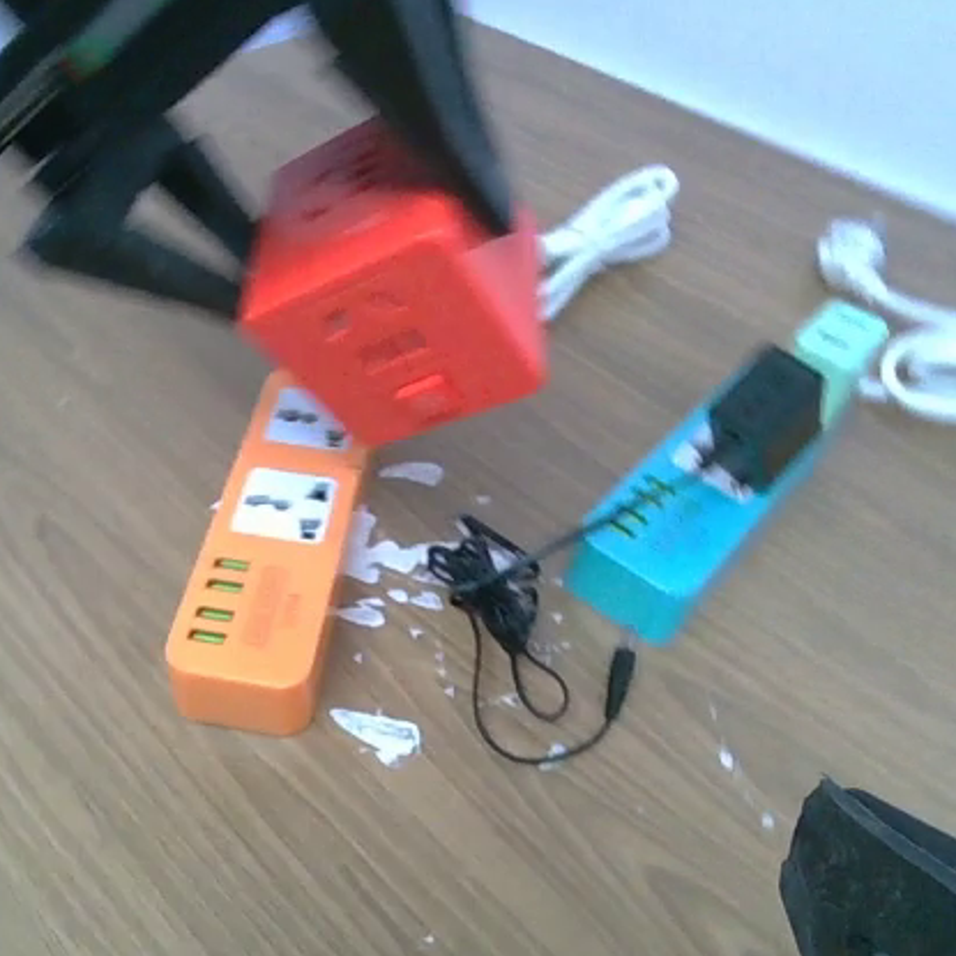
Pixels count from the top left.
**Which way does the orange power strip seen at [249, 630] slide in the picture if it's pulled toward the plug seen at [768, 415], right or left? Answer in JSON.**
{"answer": "right"}

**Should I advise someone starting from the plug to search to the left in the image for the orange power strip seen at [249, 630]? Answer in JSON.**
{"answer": "yes"}

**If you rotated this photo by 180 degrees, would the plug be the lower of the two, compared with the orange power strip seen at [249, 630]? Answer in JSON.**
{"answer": "yes"}

